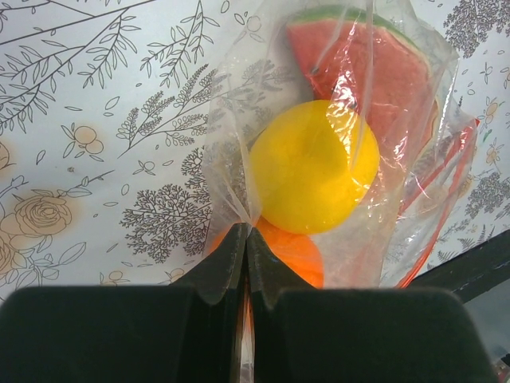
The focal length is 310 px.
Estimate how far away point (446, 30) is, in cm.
21.8
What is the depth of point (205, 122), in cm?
18.2
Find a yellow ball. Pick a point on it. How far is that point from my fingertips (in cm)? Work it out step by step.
Where the fingertips would meet: pixel (245, 232), depth: about 14.9 cm
Yellow ball: pixel (314, 173), depth: about 16.2 cm
Forward = object depth - fingertip depth = 16.2 - 14.9 = 1.3 cm
Right of the fingertips: about 3.5 cm
Down from the fingertips: about -2.9 cm
Total distance = sqrt(forward^2 + right^2 + down^2) = sqrt(1.3^2 + 3.5^2 + (-2.9)^2) = 4.7 cm
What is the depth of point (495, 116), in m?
0.287
